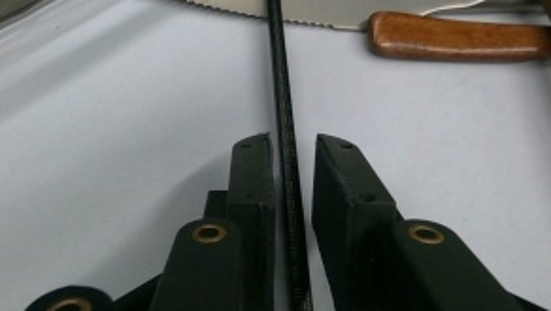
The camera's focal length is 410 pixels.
Measured from the camera, pixel (108, 189) is 11.3cm away.
The camera sees the black chopstick at (278, 59) at a depth of 13.4cm.
Of pixel (142, 225) and pixel (389, 238), the one in front from the camera's view is pixel (389, 238).
The camera sees pixel (544, 176) at a depth of 13.0cm.
